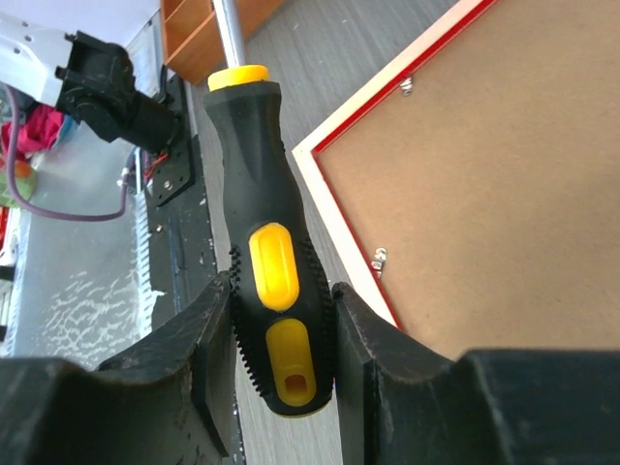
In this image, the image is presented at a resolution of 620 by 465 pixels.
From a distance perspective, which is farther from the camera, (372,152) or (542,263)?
(372,152)

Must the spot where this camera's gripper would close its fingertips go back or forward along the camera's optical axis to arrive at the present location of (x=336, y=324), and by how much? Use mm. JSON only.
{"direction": "back", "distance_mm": 27}

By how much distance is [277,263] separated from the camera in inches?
4.37

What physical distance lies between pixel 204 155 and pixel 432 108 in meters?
0.28

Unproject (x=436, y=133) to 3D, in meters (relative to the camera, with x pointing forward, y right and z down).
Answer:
(0.303, 0.090, -0.071)

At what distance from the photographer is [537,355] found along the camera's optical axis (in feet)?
0.12

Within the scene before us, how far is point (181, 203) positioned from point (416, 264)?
306 mm

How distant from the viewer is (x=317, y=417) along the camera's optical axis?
0.30m

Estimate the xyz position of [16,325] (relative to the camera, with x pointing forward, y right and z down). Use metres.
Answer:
(0.671, -0.485, 0.153)

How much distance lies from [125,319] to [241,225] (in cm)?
43.1

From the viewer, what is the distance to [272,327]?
113mm

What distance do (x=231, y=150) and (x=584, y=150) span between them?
220 mm

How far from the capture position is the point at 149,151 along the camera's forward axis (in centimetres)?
52.8

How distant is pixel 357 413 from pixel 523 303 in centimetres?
18.4

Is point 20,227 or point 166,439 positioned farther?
point 20,227

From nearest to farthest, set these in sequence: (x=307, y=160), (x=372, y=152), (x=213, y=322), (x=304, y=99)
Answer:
(x=213, y=322) < (x=372, y=152) < (x=307, y=160) < (x=304, y=99)

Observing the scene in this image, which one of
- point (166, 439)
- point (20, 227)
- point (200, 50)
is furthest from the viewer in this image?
point (20, 227)

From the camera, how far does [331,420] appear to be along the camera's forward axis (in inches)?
11.57

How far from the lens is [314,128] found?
1.292 feet

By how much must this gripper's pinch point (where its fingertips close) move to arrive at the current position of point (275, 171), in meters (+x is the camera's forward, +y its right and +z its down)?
(-0.037, -0.001, -0.036)

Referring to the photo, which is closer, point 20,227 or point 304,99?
point 304,99

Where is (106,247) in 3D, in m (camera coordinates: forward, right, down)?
(0.563, -0.279, 0.020)

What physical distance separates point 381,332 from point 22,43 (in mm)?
461

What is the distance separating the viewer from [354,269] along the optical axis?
299mm

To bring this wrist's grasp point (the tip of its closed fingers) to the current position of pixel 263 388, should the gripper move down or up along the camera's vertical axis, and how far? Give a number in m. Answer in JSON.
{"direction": "down", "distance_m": 0.025}

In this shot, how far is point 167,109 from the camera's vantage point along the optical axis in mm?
516

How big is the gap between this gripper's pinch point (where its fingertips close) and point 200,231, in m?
0.32
